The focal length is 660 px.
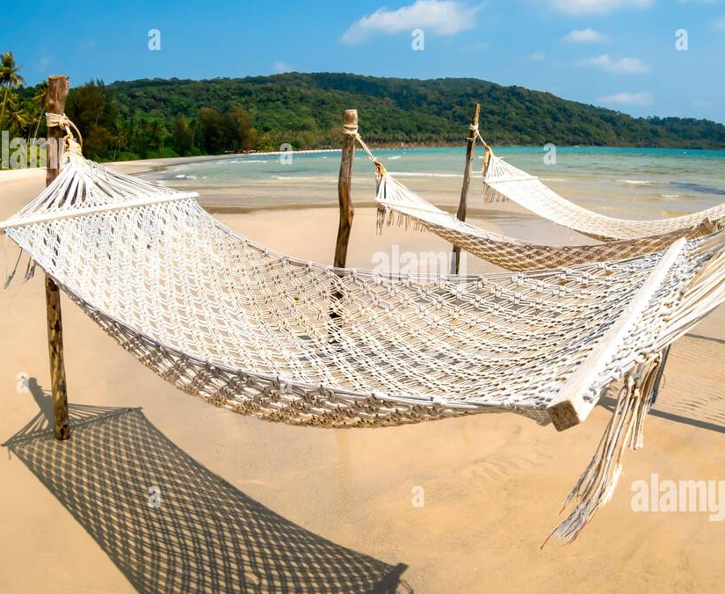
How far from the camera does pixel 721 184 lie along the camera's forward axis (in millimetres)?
19269

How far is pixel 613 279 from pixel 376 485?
1.36 meters

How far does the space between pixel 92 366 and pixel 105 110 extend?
3070 centimetres

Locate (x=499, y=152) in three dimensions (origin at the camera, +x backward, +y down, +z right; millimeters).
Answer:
(-35525, -7868, 7508)

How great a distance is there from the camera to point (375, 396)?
1414 mm

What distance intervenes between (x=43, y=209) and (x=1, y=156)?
2567 cm

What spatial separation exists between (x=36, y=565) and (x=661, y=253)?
2226 mm

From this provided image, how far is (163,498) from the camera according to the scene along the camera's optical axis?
2.66 meters

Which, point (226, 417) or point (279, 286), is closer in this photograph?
point (279, 286)

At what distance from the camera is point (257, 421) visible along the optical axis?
3280 mm

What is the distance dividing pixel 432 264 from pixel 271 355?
4500mm

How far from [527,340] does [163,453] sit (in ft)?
6.17

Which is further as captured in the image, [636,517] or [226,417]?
[226,417]

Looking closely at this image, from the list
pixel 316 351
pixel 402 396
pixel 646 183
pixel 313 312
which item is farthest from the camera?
pixel 646 183

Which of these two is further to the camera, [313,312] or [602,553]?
[313,312]

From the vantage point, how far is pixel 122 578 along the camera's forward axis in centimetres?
220

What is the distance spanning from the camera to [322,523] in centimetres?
245

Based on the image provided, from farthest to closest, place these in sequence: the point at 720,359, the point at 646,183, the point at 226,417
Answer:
1. the point at 646,183
2. the point at 720,359
3. the point at 226,417

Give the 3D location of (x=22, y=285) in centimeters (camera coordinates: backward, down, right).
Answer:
(-544, -9, -265)

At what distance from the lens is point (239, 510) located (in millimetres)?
2554

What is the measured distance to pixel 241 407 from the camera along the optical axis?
1731mm

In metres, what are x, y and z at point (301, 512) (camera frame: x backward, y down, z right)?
(-2.52, 0.82, -0.23)

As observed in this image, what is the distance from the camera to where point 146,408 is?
11.3 ft
